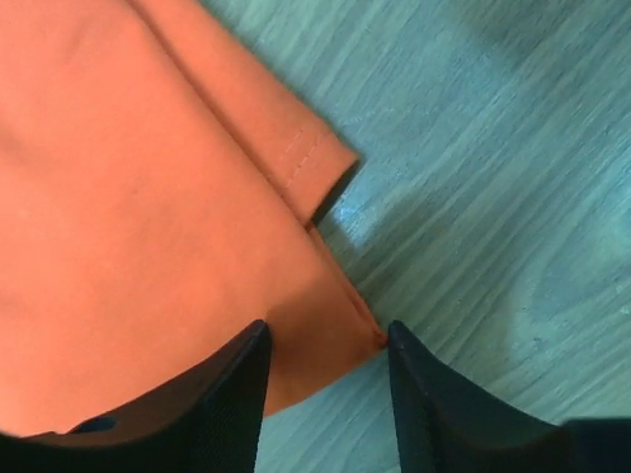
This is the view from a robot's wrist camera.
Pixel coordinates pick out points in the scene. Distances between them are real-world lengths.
How far from point (x=415, y=156) is point (x=14, y=74)? A rough figure will do. Tell me briefly. Approximately 12 centimetres.
If you stretched a string from point (x=306, y=220) straight to point (x=622, y=65), how long would it be? A rough figure will do. Tell me briefly. 9 centimetres
Of point (x=625, y=345) and point (x=33, y=211), which sits deeper in the scene? Tell me briefly. The more distant is point (x=33, y=211).
Can you tell how far point (x=622, y=65) is from the camera? A rough figure will do. Tell me briefly. I'd estimate 12 centimetres.
How far off is point (x=14, y=74) from whoever took this picture? A rough figure will do. Tell me briefly. I'd say 15 centimetres.
Could you estimate how far point (x=328, y=304) is from the camera? A rough figure will do. Tell me briefly. That's 14 centimetres.
What distance is point (x=415, y=156) from the camera at? A rough figure will do. Tell me briefly. Point (x=415, y=156) sits about 14 centimetres away.
Estimate the distance between the camera and point (x=306, y=220). A rough figure will do. Tell me briefly. It's about 14 centimetres away.
